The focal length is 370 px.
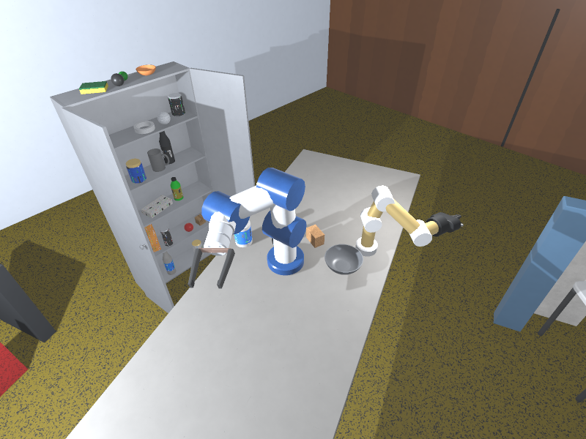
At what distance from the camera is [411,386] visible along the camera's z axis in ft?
6.41

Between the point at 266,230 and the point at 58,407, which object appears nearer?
the point at 266,230

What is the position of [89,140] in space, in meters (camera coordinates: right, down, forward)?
(-0.863, -0.337, 1.555)

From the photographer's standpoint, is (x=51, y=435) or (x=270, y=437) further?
(x=51, y=435)

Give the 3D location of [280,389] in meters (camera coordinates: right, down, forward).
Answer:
(-0.034, 0.484, 1.042)

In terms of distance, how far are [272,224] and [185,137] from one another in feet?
4.21

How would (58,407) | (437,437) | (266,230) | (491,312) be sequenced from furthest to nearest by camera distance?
(491,312) > (58,407) > (437,437) > (266,230)

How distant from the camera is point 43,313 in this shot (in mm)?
2330

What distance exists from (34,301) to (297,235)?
2.11 metres

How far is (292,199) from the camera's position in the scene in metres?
1.13

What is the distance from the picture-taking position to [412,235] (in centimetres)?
125.7

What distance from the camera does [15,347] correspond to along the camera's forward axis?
7.063 feet

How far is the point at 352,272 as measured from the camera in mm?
1312

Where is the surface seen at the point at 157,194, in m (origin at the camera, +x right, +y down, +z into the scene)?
(-0.851, -0.154, 2.306)

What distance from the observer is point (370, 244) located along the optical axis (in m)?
1.40

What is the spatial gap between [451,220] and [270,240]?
0.69 m

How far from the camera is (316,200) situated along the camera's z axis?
169.2cm

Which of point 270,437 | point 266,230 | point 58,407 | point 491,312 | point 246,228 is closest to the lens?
point 270,437

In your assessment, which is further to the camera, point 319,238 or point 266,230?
point 319,238

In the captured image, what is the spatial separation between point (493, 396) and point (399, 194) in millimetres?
1191

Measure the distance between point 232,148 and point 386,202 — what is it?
1153mm

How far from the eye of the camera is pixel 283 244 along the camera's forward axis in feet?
4.22

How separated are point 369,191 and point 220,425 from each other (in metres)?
1.16
